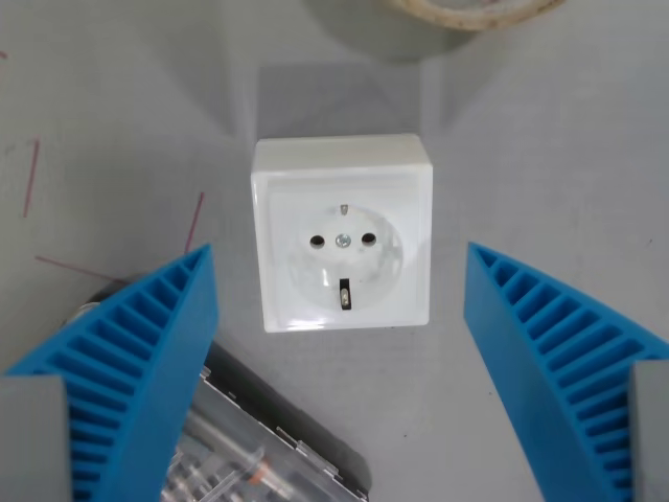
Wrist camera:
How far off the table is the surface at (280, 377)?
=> 0.0 cm
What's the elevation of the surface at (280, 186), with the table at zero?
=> 4.8 cm
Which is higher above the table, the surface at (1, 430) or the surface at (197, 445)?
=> the surface at (1, 430)
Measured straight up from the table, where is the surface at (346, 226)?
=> 3.4 cm
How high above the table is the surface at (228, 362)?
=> 0.0 cm
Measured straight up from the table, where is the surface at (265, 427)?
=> 1.5 cm
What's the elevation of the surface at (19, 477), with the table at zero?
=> 18.2 cm
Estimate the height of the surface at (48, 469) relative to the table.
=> 18.1 cm
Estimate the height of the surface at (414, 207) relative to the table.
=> 4.9 cm
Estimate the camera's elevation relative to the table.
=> 24.7 cm
